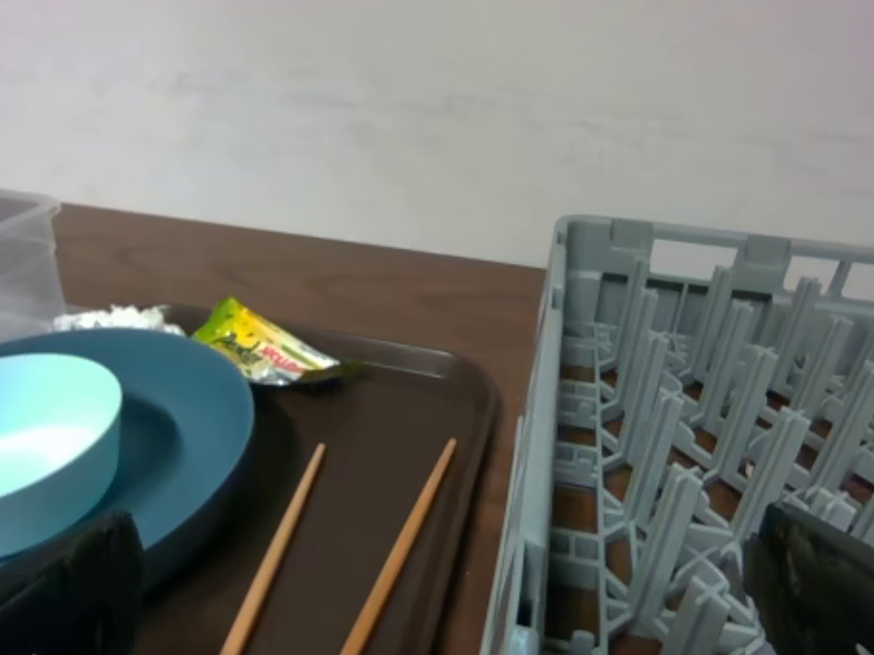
Operator: Distance from the end of the fingers to the snack wrapper at [276, 362], please.
Robot: 34.2 centimetres.
Operator: What's the z-distance of the wooden chopstick at [357, 650] from the camera?
Robot: 25.5 centimetres.
Operator: Lateral offset, tool tip to the wooden chopstick at [357, 650]?
Robot: 3.3 centimetres left.
Operator: How far is the wooden chopstick at [357, 650] from the tool's pointing line, up or down, in the wrist camera image?
Robot: 15.3 centimetres down.
